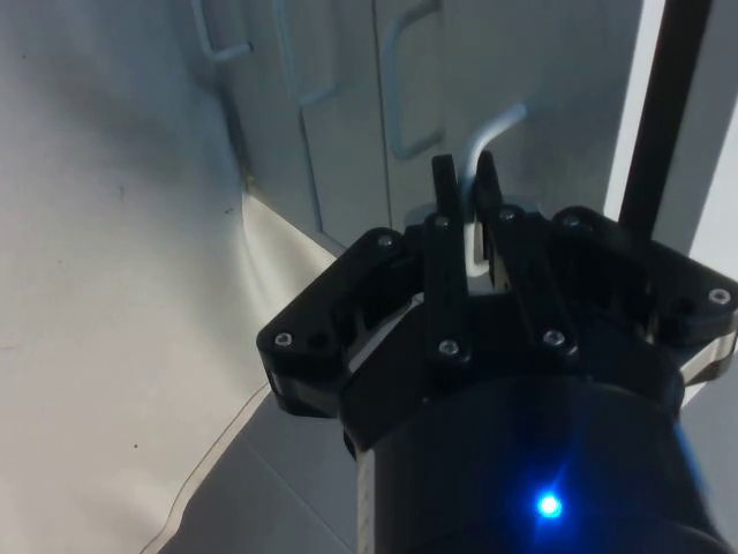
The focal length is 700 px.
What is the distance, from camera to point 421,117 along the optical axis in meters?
0.327

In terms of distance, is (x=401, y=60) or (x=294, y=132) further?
(x=294, y=132)

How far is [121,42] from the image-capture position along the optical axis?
428 millimetres

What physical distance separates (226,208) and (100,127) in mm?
117

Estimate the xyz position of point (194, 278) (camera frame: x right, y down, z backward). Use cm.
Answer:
(-14.1, -0.9, -56.0)

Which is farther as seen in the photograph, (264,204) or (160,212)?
(264,204)

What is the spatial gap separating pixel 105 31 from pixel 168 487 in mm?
426

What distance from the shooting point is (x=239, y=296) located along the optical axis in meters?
0.598

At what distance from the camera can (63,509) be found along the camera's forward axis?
1.949 ft

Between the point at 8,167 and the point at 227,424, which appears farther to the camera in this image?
the point at 227,424

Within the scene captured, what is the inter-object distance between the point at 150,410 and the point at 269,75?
318 millimetres

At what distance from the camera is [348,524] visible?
4.247 ft

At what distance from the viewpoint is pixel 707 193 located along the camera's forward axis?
24.0 cm

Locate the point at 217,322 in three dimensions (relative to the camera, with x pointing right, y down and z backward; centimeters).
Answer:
(-13.2, 2.8, -60.2)

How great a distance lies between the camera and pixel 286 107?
1.439 ft

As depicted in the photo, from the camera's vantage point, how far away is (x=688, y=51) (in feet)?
0.705

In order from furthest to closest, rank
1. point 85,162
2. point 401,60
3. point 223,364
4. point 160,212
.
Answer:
point 223,364
point 160,212
point 85,162
point 401,60

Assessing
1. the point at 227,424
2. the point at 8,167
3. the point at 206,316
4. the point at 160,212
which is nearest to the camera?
the point at 8,167

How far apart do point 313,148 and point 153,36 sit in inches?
4.69

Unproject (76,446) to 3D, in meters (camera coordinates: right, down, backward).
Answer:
(-0.238, 0.126, -0.570)

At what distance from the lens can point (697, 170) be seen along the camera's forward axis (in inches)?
9.34

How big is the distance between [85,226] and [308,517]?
3.229 feet

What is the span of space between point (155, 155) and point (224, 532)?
1.099 m
